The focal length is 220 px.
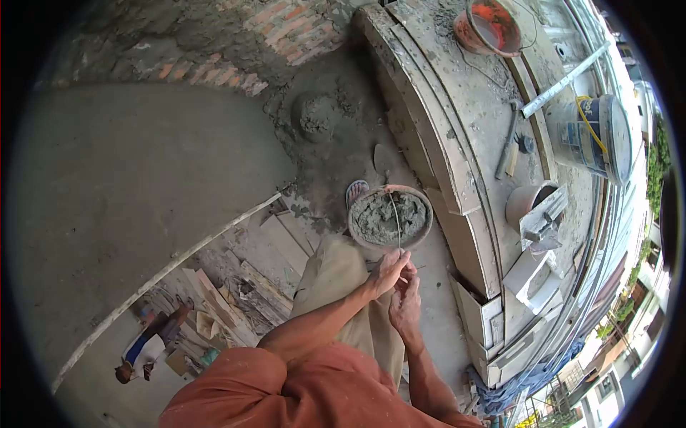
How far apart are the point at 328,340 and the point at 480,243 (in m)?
0.649

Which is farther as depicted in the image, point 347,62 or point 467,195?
point 347,62

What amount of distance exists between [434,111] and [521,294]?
0.749m

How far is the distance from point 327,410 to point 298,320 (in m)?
0.220

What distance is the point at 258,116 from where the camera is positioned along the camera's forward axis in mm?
882

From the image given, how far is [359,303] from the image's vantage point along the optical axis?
0.443 meters

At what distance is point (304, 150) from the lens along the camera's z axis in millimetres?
1035

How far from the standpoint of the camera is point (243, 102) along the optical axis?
80.2 centimetres

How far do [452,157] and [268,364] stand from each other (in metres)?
0.706

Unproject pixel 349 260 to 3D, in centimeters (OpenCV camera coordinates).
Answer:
(2.6, 11.9, 66.2)

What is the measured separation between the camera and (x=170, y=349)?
2.237 metres

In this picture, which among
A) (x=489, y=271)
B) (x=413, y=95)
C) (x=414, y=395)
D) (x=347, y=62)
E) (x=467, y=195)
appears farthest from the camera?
(x=347, y=62)

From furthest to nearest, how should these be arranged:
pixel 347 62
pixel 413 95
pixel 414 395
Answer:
pixel 347 62 → pixel 413 95 → pixel 414 395

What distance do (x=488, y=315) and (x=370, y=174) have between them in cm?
89.5

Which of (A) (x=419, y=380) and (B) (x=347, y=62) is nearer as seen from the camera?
(A) (x=419, y=380)

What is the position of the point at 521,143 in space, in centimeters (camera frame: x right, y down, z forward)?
(61.5, -26.5, 52.9)

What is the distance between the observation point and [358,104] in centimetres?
91.5

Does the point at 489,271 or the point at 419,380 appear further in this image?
the point at 489,271

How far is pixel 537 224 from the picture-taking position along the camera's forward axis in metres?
0.464

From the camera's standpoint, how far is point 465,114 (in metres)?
0.552

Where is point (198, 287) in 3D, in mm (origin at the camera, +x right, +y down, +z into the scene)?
(-1204, 563, 1512)

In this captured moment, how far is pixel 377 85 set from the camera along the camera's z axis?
86.7cm

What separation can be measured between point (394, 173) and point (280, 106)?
2.131 feet
